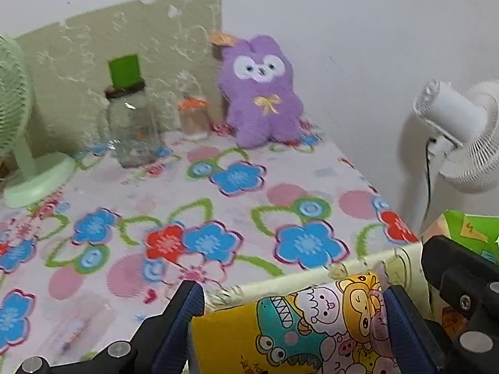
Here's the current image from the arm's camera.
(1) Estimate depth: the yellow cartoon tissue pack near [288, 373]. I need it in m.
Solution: Approx. 0.085 m
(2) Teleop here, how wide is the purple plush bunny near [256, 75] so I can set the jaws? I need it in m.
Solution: Approx. 0.116 m
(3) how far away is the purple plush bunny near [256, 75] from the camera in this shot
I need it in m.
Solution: Approx. 0.519 m
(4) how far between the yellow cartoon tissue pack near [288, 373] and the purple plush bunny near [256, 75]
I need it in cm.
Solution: Approx. 51.4 cm
